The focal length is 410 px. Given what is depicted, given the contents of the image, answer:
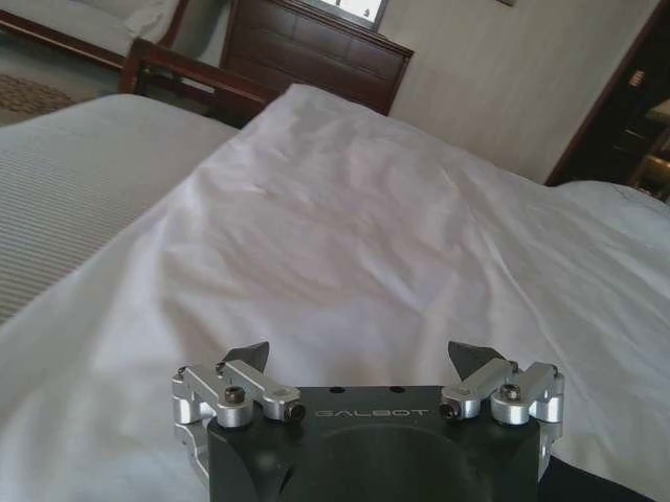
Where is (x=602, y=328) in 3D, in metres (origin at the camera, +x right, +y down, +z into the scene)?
(0.327, 0.089, 0.505)

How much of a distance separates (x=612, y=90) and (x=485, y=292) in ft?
11.367

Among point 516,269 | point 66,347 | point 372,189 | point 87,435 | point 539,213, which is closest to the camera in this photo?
point 87,435

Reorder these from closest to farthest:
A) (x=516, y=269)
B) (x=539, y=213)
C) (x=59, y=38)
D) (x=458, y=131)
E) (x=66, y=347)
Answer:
(x=66, y=347), (x=516, y=269), (x=539, y=213), (x=59, y=38), (x=458, y=131)

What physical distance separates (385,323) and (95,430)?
225 millimetres

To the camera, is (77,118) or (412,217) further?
(77,118)

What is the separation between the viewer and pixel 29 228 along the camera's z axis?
56.1cm

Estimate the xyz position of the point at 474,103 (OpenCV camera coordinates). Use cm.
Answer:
(107.9, -120.4, 322.1)

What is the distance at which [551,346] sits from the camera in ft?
1.335

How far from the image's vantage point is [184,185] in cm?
55.1

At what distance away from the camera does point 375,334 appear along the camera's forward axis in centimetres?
33.3

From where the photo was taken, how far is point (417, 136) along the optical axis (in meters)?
1.234

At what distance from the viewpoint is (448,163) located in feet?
3.463

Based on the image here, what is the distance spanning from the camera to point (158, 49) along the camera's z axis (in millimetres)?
1283

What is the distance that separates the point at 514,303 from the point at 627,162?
3530 mm

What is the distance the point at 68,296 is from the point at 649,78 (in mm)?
3874

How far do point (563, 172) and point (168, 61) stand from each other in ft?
10.350

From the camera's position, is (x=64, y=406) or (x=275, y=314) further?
(x=275, y=314)

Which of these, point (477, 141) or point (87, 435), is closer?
point (87, 435)

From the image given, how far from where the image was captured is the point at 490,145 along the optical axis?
3.380 meters

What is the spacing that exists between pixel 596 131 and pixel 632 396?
3470mm

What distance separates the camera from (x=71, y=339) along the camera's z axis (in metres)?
0.252

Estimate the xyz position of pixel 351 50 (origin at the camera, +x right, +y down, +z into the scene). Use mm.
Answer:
(91, -1314, 2623)
